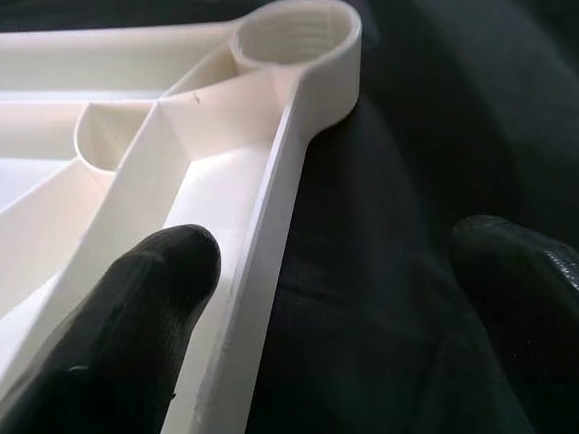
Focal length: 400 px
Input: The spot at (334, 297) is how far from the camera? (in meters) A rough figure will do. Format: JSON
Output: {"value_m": 0.14}
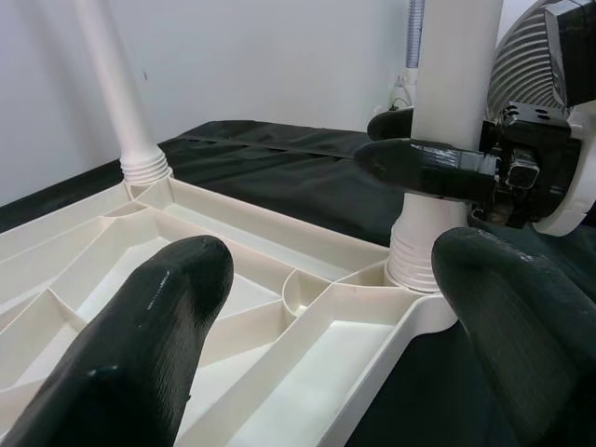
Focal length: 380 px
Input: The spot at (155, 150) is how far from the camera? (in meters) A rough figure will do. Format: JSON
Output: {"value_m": 0.40}
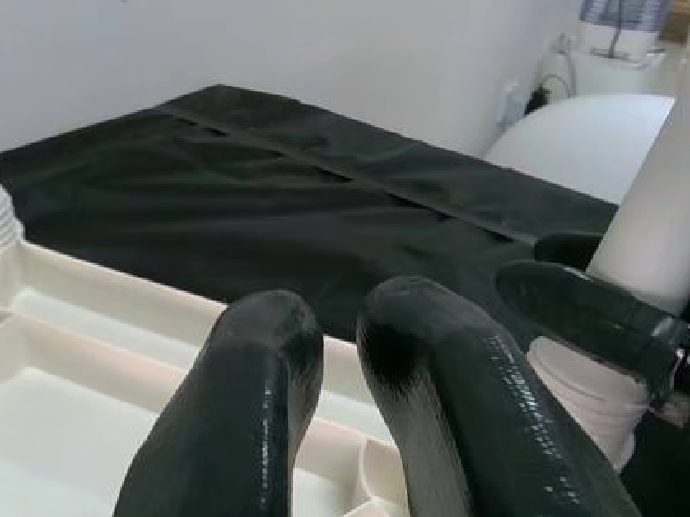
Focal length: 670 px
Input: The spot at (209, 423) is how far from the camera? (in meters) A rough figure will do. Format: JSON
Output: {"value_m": 0.06}
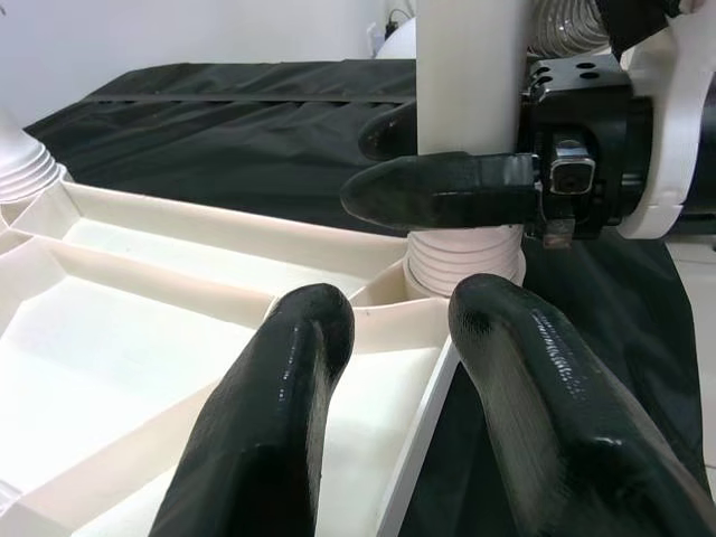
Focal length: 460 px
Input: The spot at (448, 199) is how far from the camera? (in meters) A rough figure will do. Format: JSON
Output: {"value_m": 0.14}
